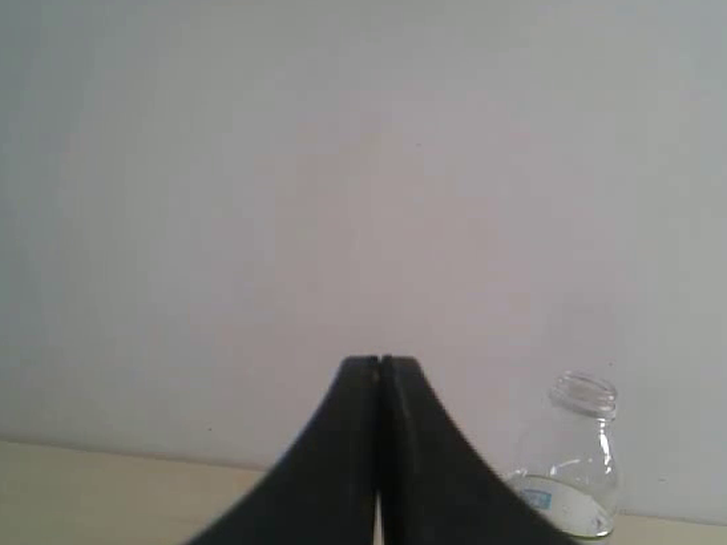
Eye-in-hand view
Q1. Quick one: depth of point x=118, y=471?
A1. 619 millimeters

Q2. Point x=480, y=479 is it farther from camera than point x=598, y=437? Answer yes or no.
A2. No

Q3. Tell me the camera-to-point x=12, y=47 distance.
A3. 530 millimeters

